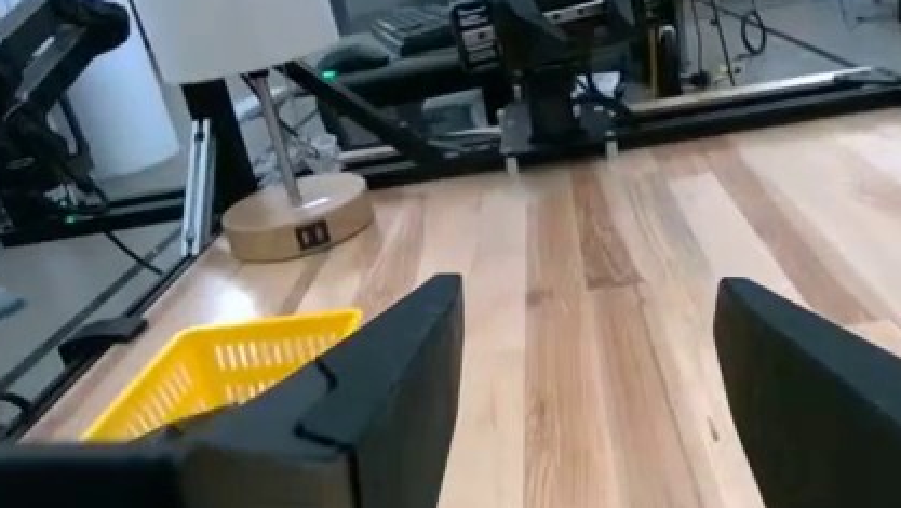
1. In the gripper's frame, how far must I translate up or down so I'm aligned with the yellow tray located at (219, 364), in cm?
18.4 down
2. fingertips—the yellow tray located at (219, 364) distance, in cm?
36.2
